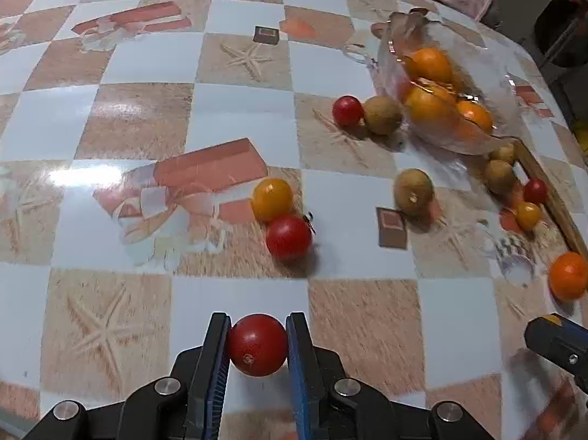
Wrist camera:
<question>the yellow tomato at x=271, y=197 broader than 4 centimetres</question>
<answer>Nope.</answer>
<question>The red cherry tomato at x=256, y=339 is how far from the camera in centimetres?</question>
<answer>~10.2 centimetres.</answer>
